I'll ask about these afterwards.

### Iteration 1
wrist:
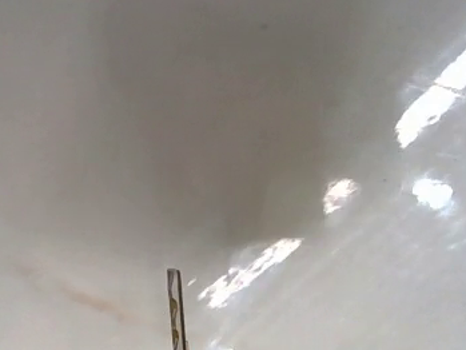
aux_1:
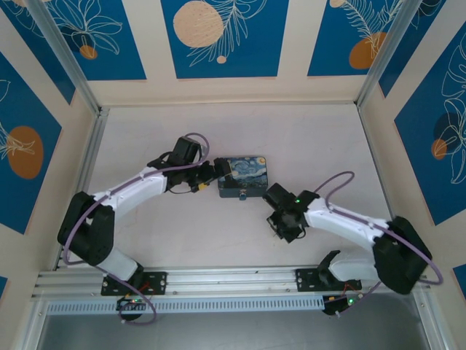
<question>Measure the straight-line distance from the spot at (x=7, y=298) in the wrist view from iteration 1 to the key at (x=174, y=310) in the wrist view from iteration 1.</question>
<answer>1.6 inches.</answer>

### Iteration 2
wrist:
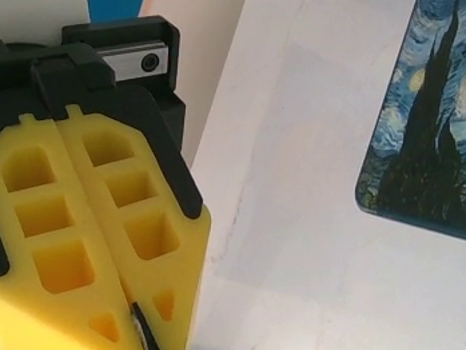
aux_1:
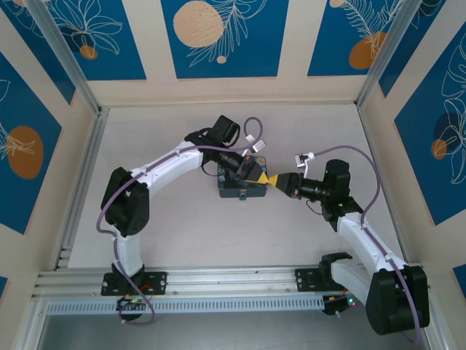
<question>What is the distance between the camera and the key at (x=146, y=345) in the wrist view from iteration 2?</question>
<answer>3.7 inches.</answer>
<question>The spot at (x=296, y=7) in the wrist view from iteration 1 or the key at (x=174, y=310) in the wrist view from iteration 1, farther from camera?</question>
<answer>The key at (x=174, y=310) in the wrist view from iteration 1.</answer>

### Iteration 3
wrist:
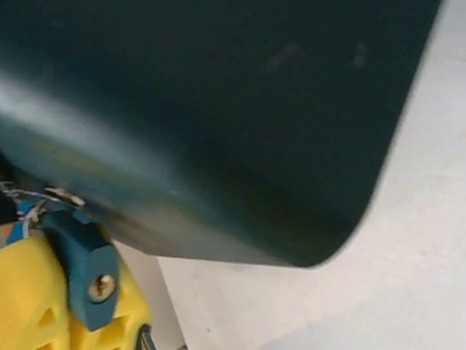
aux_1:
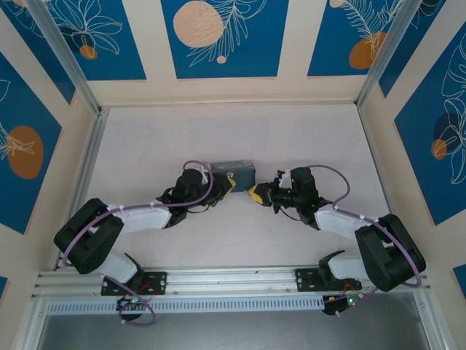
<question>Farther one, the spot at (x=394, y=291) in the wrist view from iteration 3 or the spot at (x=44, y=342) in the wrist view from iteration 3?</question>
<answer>The spot at (x=394, y=291) in the wrist view from iteration 3.</answer>
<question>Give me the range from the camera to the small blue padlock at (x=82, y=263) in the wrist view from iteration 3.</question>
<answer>5.0 inches.</answer>
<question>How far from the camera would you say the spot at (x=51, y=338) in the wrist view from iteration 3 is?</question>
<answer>5.3 inches.</answer>
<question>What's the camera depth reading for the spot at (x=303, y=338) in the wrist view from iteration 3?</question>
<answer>12.7 inches.</answer>
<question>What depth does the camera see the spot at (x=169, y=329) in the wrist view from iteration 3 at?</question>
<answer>30.1 inches.</answer>
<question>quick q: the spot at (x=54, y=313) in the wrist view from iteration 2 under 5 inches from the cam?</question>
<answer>Yep.</answer>
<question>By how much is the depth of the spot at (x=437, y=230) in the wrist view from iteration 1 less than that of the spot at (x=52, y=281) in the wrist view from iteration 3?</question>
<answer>0.9 inches.</answer>
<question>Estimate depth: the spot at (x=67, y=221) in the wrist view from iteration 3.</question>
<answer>5.2 inches.</answer>
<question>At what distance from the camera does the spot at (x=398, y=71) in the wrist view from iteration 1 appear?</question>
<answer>3.6 inches.</answer>
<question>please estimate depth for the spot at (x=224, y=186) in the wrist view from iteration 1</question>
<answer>4.1 inches.</answer>
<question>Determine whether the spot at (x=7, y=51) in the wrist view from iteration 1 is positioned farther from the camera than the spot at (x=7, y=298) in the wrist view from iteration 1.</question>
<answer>Nope.</answer>
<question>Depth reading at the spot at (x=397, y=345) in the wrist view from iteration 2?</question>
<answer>12.8 inches.</answer>
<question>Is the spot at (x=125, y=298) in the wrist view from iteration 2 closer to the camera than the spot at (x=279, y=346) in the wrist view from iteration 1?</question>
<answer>Yep.</answer>
